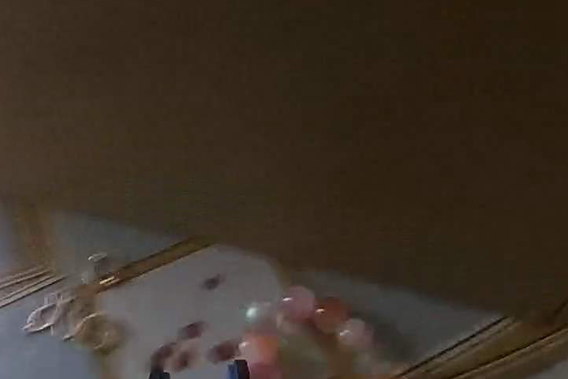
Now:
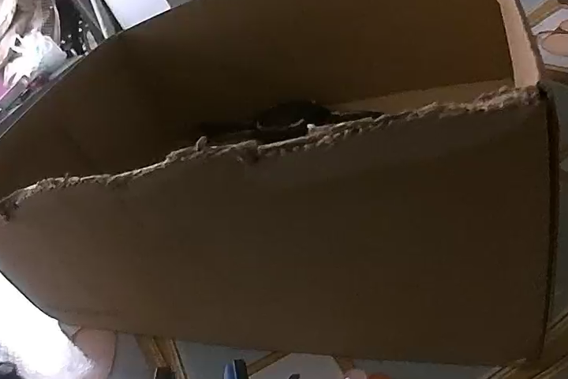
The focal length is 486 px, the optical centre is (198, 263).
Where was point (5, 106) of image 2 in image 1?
out of view
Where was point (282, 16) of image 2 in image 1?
out of view
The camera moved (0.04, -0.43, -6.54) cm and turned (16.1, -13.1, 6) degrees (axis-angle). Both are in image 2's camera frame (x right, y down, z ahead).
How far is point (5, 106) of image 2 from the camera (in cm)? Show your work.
Same point in image 1: out of view, so can't triangulate
Estimated depth ≈ 157.2 cm
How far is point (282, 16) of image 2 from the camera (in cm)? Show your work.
Same point in image 1: out of view, so can't triangulate
Estimated depth ≈ 30.2 cm
